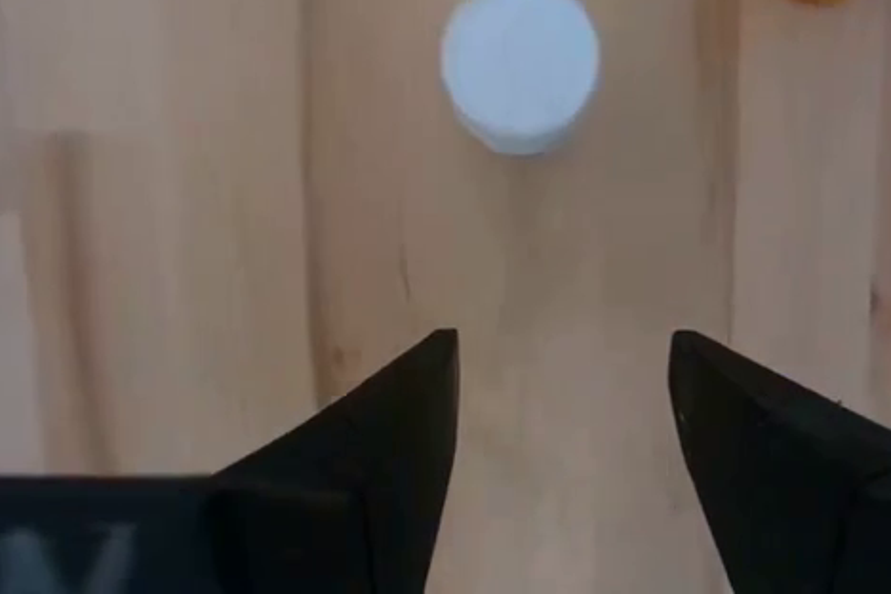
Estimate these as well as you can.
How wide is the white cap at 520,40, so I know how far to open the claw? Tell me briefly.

0.035 meters

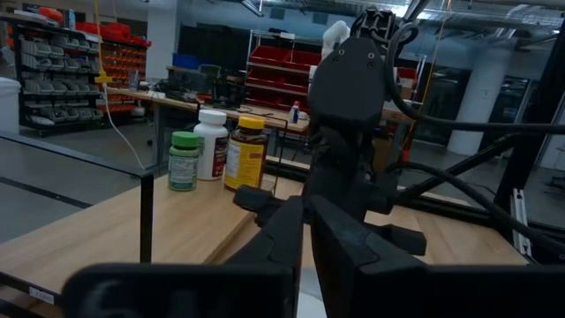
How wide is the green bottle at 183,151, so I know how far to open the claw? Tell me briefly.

0.044 meters

